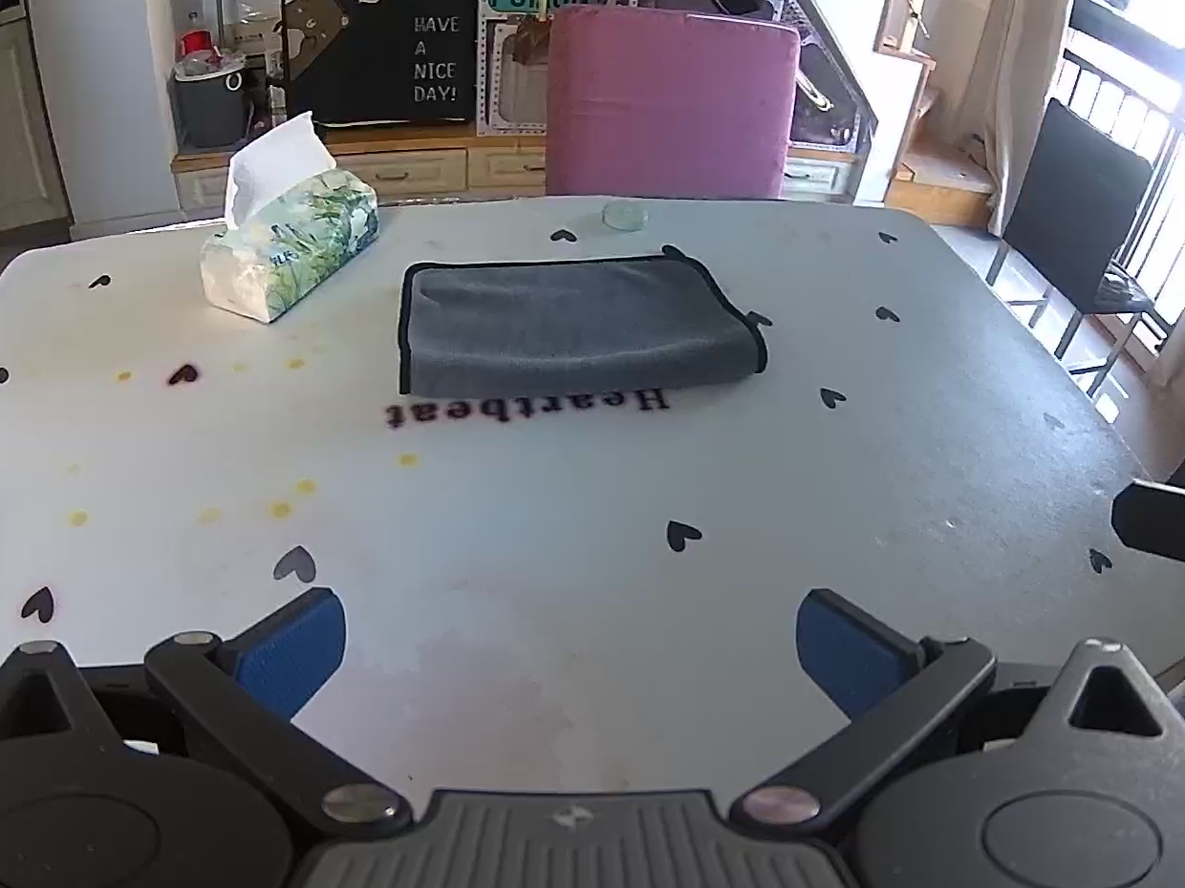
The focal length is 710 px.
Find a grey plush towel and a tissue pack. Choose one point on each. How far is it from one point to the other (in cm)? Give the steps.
Grey plush towel: at (574, 326), depth ~ 60.8 cm
Tissue pack: at (304, 235), depth ~ 59.7 cm
Offset across the image ~ 25.9 cm
Depth offset = 60.8 - 59.7 = 1.1 cm
Distance = sqrt(offset across the image**2 + depth offset**2) = sqrt(25.9**2 + 1.1**2) = 25.9 cm
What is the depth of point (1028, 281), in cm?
228.8
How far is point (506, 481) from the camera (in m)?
0.494
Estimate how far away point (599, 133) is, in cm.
191.5
